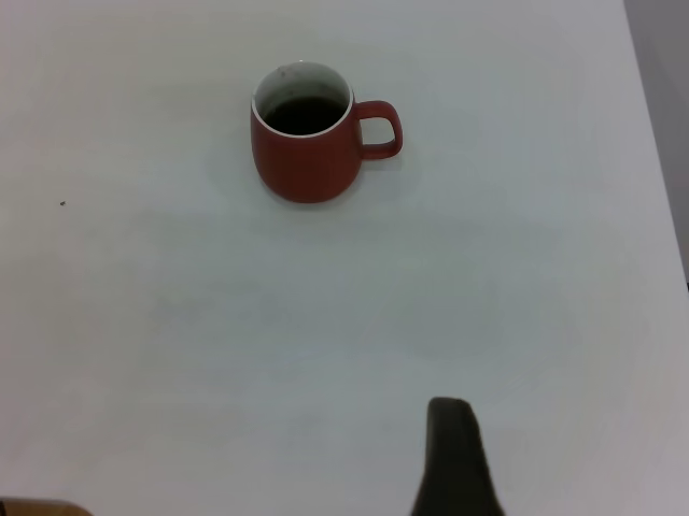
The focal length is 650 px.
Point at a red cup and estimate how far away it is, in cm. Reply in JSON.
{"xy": [305, 167], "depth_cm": 51.0}
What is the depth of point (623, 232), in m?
0.55
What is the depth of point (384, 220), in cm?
55.3
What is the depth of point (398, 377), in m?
0.49
